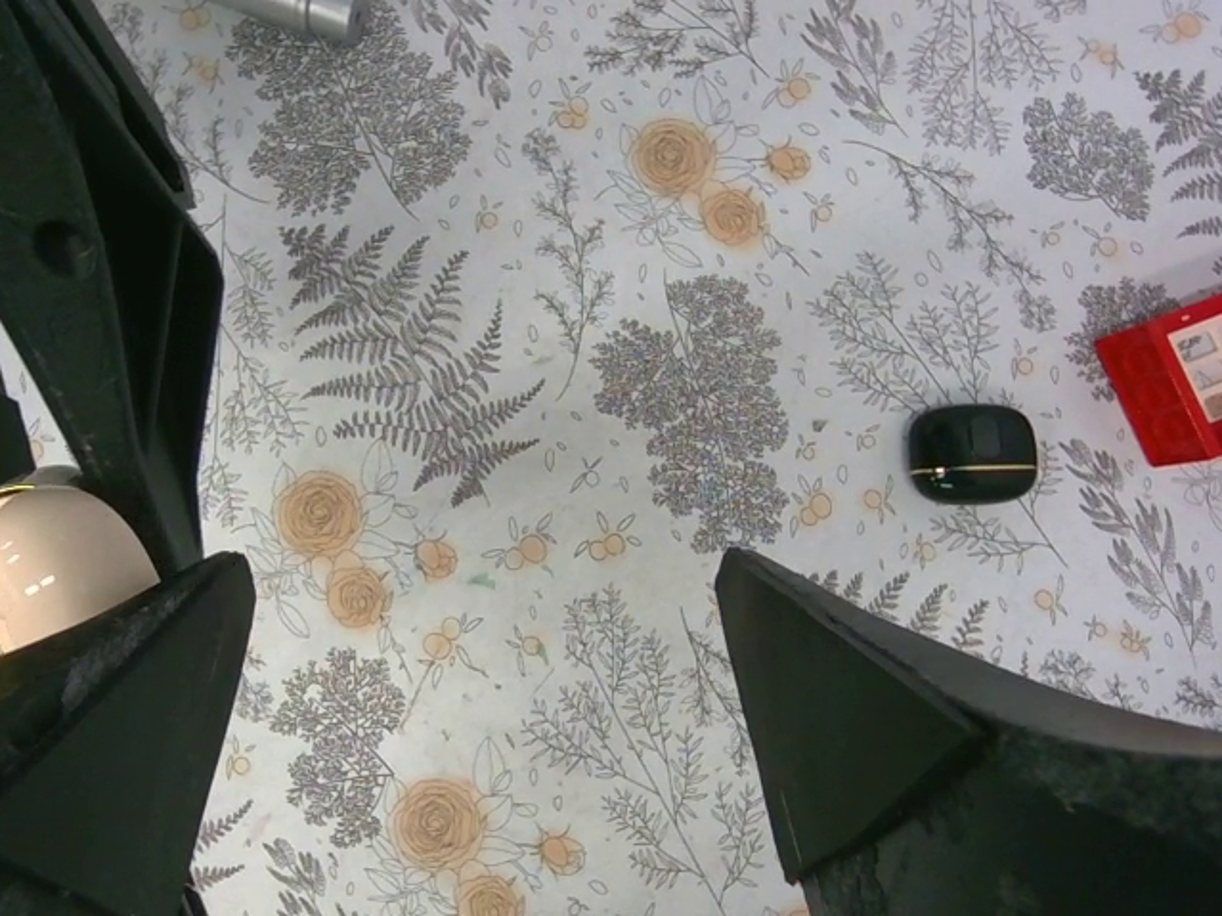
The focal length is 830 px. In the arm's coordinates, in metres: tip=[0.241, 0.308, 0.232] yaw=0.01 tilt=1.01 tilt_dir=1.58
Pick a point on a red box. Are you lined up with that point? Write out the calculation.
Red box: pixel (1201, 373)
Where the gripper would land if lowered straight down: (494, 577)
Error right in the picture: about 0.329 m
Error up in the picture: about 0.091 m
Picture right, in the arm's axes = (cos(yaw), sin(yaw)) = (cos(0.01), sin(0.01)) = (1.000, 0.010)
Picture up, in the arm's axes = (-sin(yaw), cos(yaw)) = (-0.010, 1.000)
Move = error right * picture right + error up * picture up = 0.329 * (1.000, 0.010) + 0.091 * (-0.010, 1.000) = (0.328, 0.094) m
Goal = tip + move = (0.241, 0.308) + (0.328, 0.094) = (0.569, 0.402) m
Distance to move = sqrt(0.328^2 + 0.094^2) = 0.341 m
Lined up (within 0.02 m)? 0.341 >= 0.02, so no
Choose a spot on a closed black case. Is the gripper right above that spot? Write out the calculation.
Closed black case: pixel (970, 450)
Where the gripper would land if lowered straight down: (494, 577)
Error right in the picture: about 0.207 m
Error up in the picture: about 0.053 m
Picture right, in the arm's axes = (cos(yaw), sin(yaw)) = (cos(0.01), sin(0.01)) = (1.000, 0.010)
Picture up, in the arm's axes = (-sin(yaw), cos(yaw)) = (-0.010, 1.000)
Move = error right * picture right + error up * picture up = 0.207 * (1.000, 0.010) + 0.053 * (-0.010, 1.000) = (0.206, 0.055) m
Goal = tip + move = (0.241, 0.308) + (0.206, 0.055) = (0.447, 0.363) m
Distance to move = sqrt(0.206^2 + 0.055^2) = 0.213 m
Lined up (within 0.02 m)? 0.213 >= 0.02, so no
